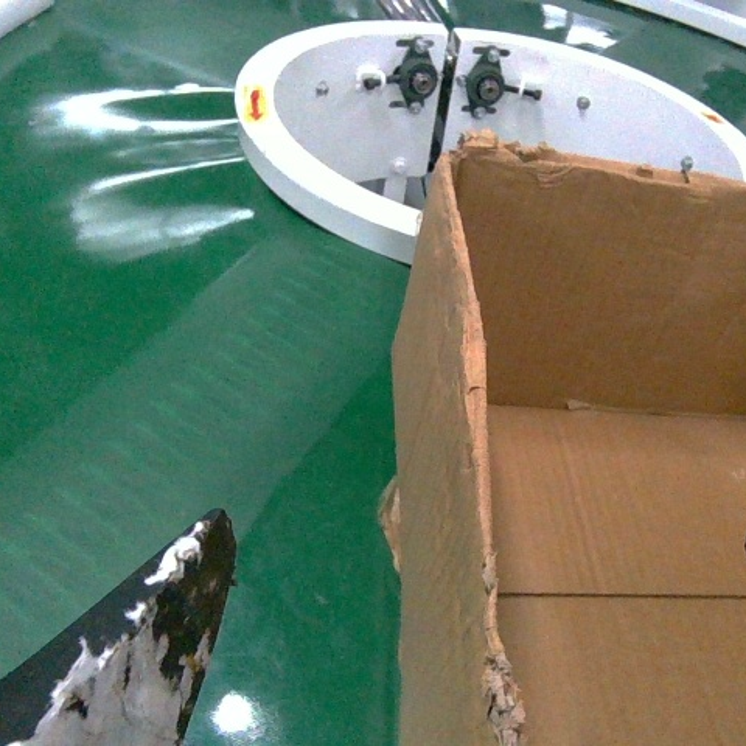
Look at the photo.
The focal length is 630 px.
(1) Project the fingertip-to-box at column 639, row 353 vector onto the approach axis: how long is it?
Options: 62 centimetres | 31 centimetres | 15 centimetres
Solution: 31 centimetres
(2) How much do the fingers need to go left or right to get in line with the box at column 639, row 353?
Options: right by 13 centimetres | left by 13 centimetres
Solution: right by 13 centimetres
